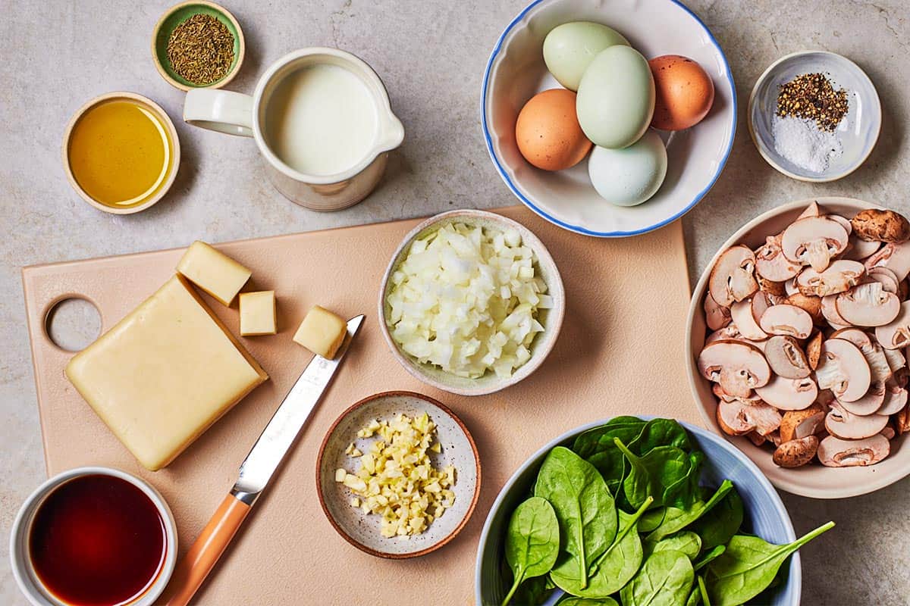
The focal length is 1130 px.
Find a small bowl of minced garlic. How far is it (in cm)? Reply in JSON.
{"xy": [397, 475], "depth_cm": 67.9}
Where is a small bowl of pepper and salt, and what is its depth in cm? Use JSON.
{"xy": [814, 115], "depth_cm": 71.6}
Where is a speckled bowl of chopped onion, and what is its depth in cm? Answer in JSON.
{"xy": [472, 303], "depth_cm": 65.5}
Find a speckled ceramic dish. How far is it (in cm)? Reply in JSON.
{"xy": [543, 317], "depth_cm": 68.7}
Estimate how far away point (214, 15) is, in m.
0.710
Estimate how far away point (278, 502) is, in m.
0.696
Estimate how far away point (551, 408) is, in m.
0.709
